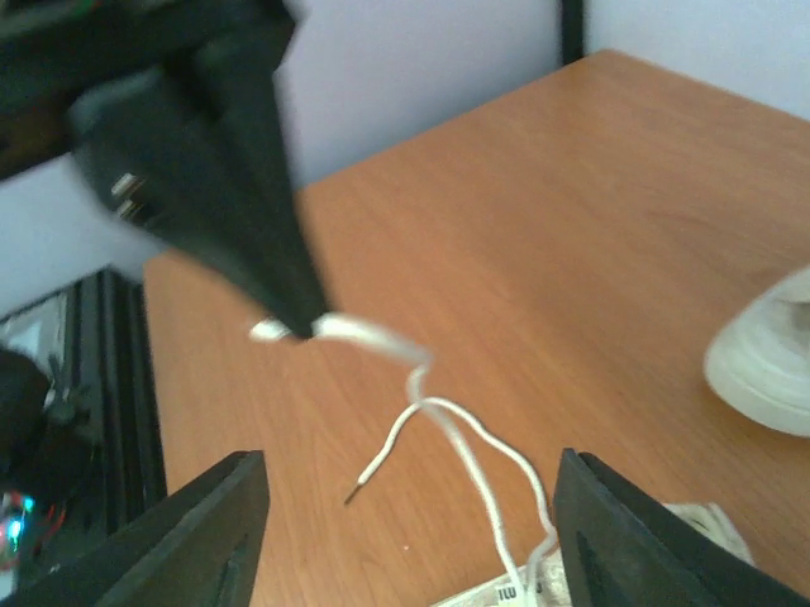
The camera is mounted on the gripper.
### How far left or right should I steer the arm to line up with the shoe at pixel (757, 359)?
The off-center distance of the shoe at pixel (757, 359) from the gripper centerline is 21.1cm right.

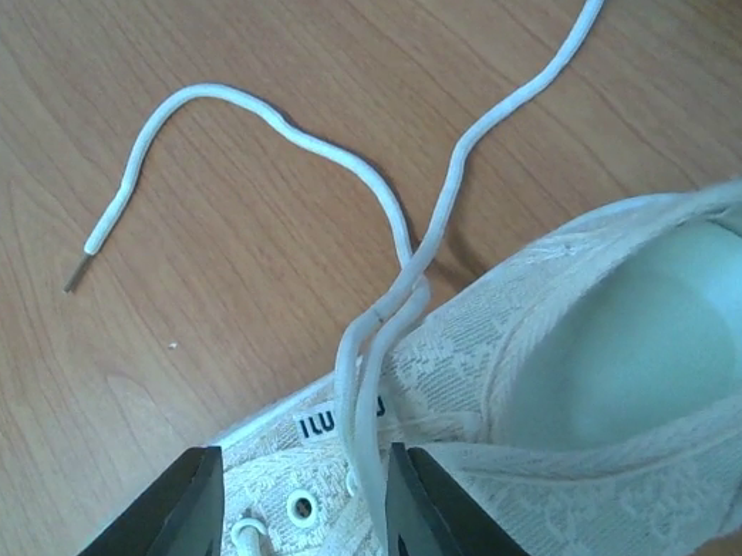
### How far left or right should I steer the arm to line up with the shoe at pixel (576, 388)?
The off-center distance of the shoe at pixel (576, 388) from the gripper centerline is 6.3cm right.

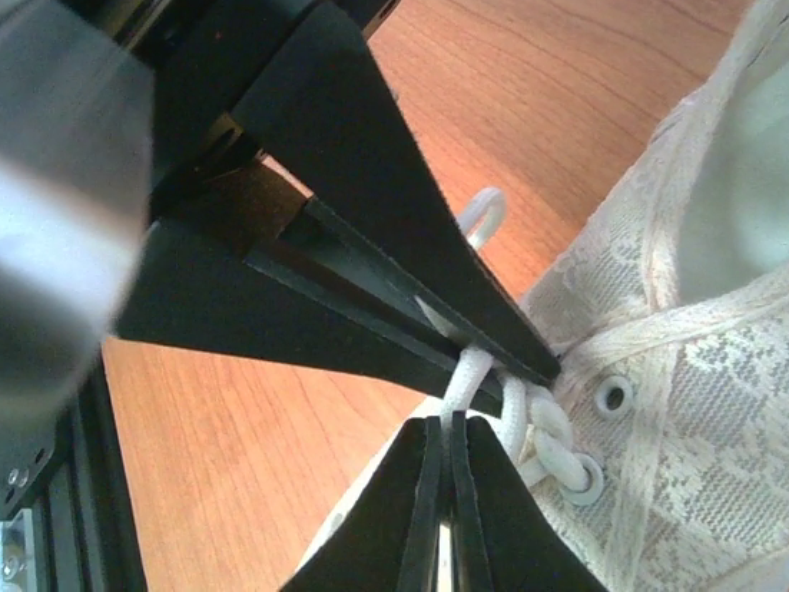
### How far left or right should I steer the arm to line up with the shoe at pixel (713, 426)?
The off-center distance of the shoe at pixel (713, 426) from the gripper centerline is 4.5cm right.

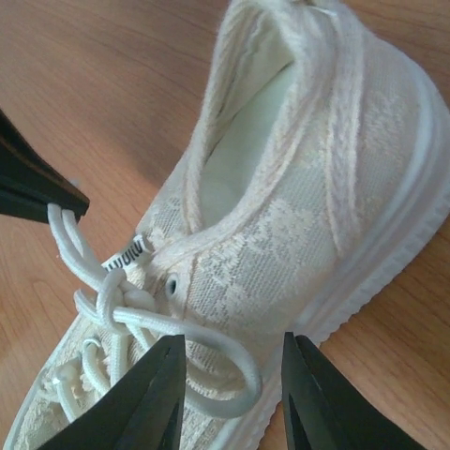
### How far left or right should I steer the arm to line up with the rubber sole at pixel (423, 202)?
The off-center distance of the rubber sole at pixel (423, 202) from the gripper centerline is 5.6cm right.

